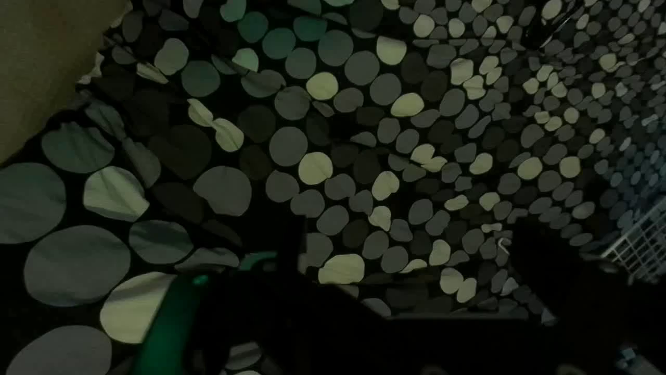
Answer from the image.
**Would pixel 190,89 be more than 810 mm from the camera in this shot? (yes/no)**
No.

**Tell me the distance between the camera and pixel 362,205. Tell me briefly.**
Approximately 624 mm.

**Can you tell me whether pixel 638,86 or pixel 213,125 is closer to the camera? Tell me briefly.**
Pixel 213,125, it seems.

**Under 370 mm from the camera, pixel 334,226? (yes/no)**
No.

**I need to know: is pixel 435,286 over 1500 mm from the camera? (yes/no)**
No.

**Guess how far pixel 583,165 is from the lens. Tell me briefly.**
732 mm, roughly.

